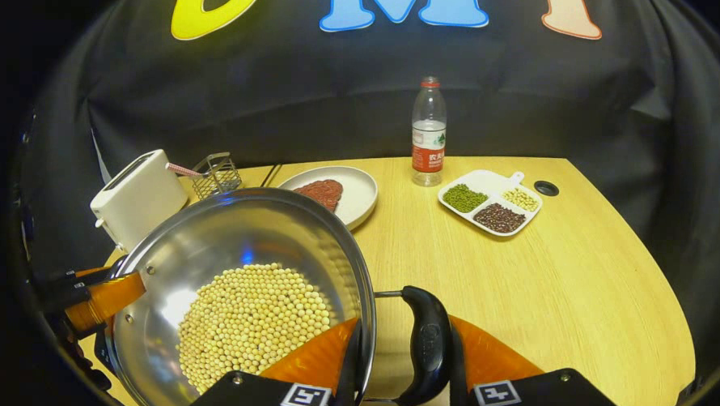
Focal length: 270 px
Q1. Tell me how far into the scene point (x=336, y=107) sits, measured from the camera. Answer in inches.
A1. ~21.6 inches

Q2. Let me know how far beyond point (x=242, y=265) point (x=273, y=146) sits along the viewing direction. Answer in inches.
A2. ~15.1 inches

Q3. How far from the camera would you say point (x=585, y=253) is? Answer in inches.
A3. ~11.0 inches

Q4. hey which is further back, point (x=460, y=351) or point (x=579, y=52)
A4. point (x=579, y=52)

Q5. Can you tell how far point (x=286, y=166) is from the camera? Answer in inches.
A5. ~25.3 inches

Q6. If you measured straight from point (x=579, y=52) to point (x=273, y=146) with a ruler, what would you get? Answer in inches.
A6. ~31.5 inches

